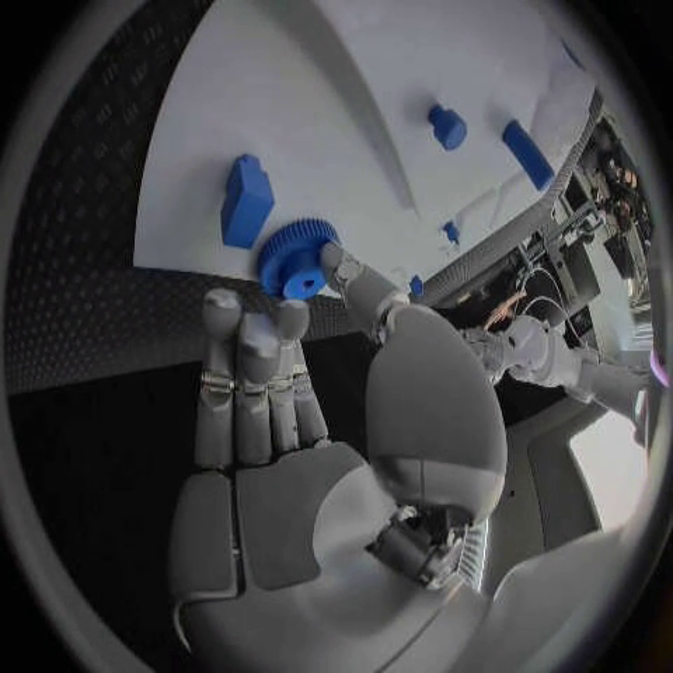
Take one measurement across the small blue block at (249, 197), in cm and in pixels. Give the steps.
Real size ≈ 2.9 cm
Endpoints: (239, 247), (257, 159)
Size in the image = √((257 - 239)² + (247 - 159)²) = 90 px
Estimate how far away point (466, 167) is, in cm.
9.9
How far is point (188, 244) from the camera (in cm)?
7.8
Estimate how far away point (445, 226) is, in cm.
17.3
